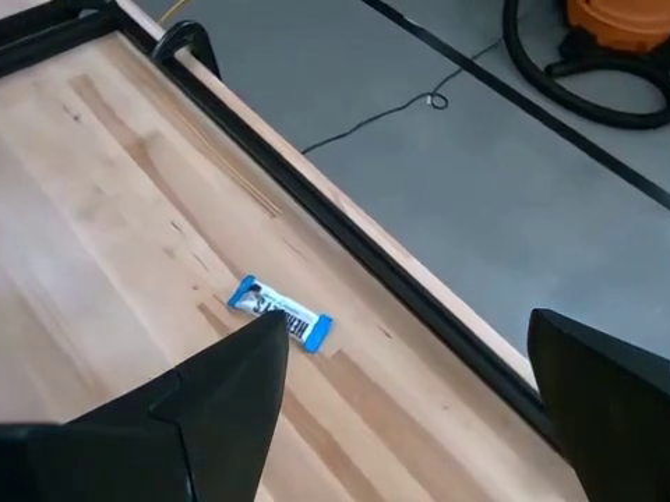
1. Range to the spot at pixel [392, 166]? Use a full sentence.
The range from the camera to the spot at pixel [392, 166] is 161.9 cm.
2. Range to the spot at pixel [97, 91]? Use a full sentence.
The range from the camera to the spot at pixel [97, 91] is 56.0 cm.
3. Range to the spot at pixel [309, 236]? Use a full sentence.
The range from the camera to the spot at pixel [309, 236] is 45.5 cm.
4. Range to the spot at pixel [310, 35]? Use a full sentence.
The range from the camera to the spot at pixel [310, 35] is 199.8 cm.
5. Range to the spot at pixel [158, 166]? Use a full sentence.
The range from the camera to the spot at pixel [158, 166] is 50.1 cm.
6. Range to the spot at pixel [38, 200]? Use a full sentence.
The range from the camera to the spot at pixel [38, 200] is 48.1 cm.
